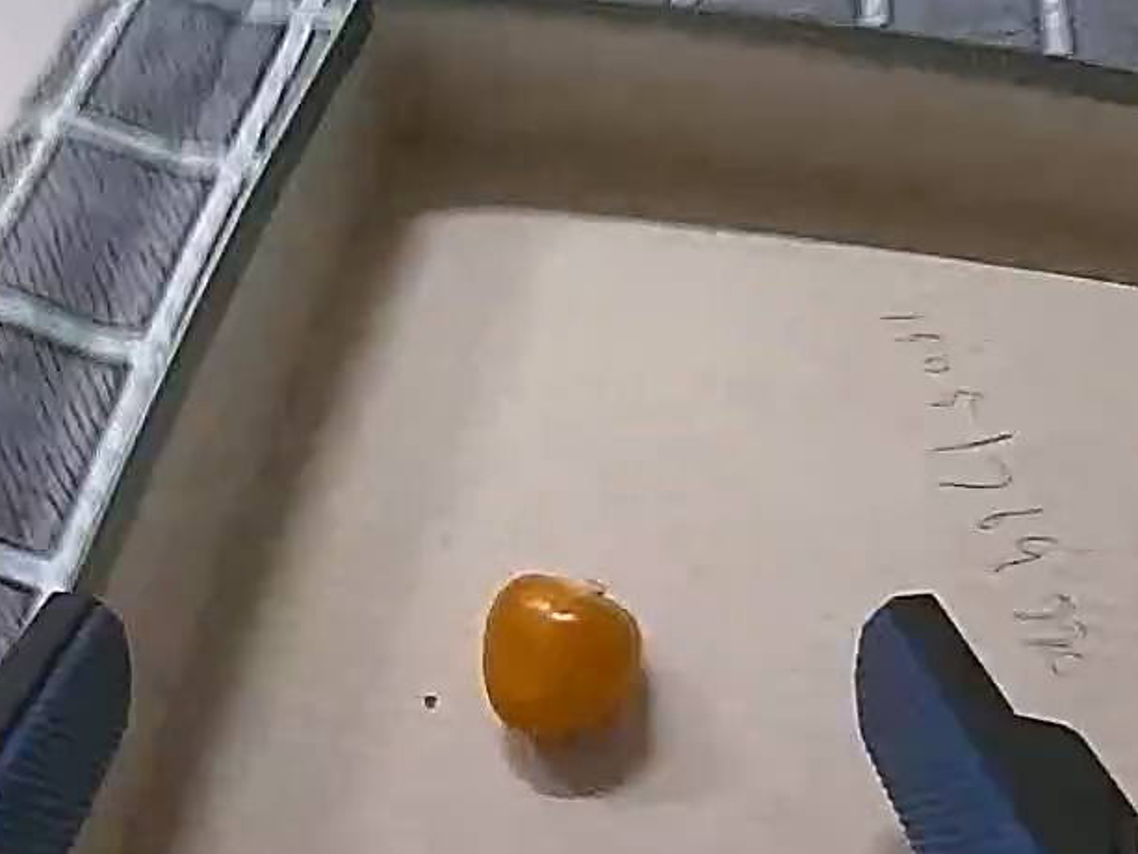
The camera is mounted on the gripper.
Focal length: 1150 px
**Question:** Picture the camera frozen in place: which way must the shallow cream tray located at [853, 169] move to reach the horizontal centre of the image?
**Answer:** Left

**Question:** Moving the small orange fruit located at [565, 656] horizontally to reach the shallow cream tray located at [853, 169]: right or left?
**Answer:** Right

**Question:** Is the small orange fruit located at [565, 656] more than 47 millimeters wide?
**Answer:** No

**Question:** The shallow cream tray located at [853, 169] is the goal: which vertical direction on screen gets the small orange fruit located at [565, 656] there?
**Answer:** Up

